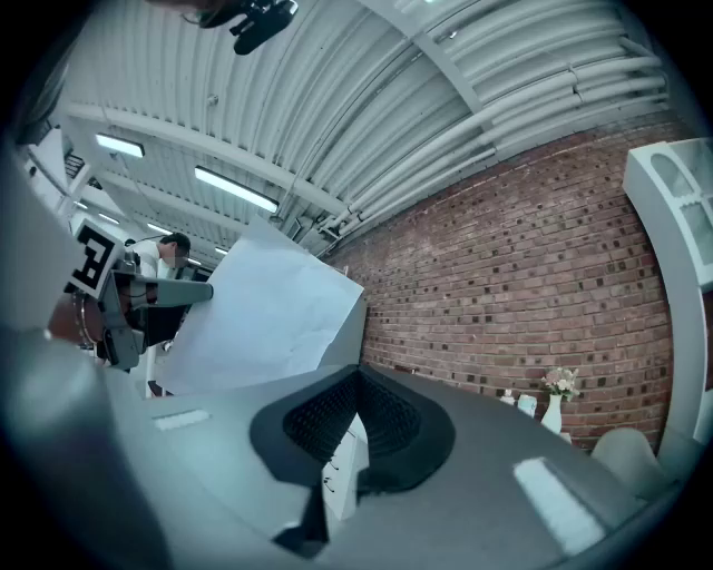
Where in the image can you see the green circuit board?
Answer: can't see any green circuit board
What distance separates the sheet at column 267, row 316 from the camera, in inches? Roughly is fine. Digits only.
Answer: 8
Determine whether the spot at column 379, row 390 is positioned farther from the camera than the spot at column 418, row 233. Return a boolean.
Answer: false
